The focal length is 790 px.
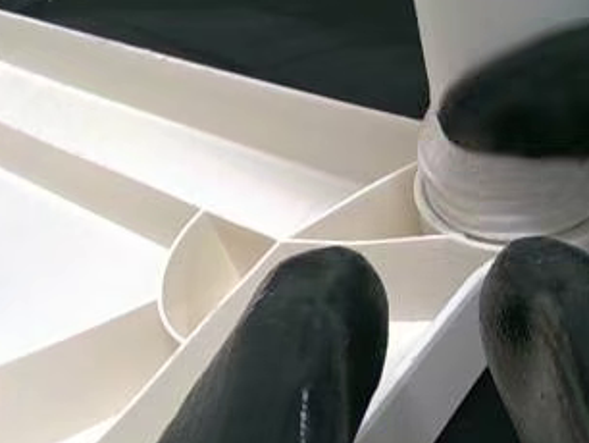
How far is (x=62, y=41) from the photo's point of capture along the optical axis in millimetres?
323

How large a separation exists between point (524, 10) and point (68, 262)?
16.9cm

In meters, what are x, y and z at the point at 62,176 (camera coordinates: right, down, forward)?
(-0.080, -0.016, 0.283)

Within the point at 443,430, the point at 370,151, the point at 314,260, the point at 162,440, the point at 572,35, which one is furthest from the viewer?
the point at 370,151

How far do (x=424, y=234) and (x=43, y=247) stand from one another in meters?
0.14

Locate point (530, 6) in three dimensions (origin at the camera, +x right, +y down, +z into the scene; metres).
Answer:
(0.046, -0.041, 0.149)

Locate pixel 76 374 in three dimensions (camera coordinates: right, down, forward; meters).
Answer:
(-0.054, 0.038, 0.201)

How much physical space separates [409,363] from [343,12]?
20.1 cm

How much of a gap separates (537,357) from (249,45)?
26.7cm

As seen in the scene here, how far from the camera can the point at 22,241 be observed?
0.905 ft

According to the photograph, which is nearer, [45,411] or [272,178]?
[45,411]

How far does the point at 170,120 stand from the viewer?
0.30m

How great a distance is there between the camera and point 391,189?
0.20m

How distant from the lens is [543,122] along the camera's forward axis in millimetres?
150

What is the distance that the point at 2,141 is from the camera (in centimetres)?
30.5

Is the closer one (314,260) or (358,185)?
(314,260)

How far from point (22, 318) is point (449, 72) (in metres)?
0.15

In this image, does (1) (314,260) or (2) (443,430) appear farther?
(2) (443,430)

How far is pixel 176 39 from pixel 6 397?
188mm

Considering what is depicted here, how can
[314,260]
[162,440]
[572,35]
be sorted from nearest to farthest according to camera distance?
[162,440], [314,260], [572,35]

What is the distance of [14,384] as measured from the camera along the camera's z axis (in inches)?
7.78

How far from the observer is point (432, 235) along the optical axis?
7.23 inches

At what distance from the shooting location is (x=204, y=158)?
27.6cm
